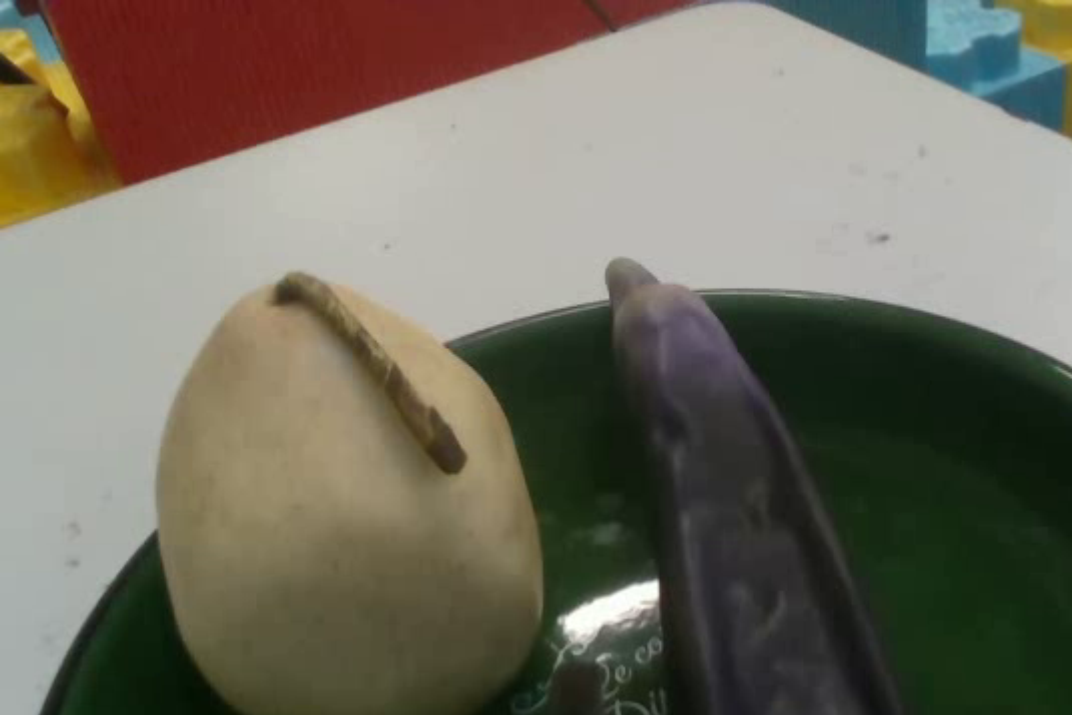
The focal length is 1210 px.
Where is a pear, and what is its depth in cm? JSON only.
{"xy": [353, 561], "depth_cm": 19.8}
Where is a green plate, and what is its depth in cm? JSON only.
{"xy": [1030, 531], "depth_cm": 25.5}
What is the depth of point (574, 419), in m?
0.301
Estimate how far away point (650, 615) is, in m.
0.262
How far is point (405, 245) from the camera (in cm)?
41.6
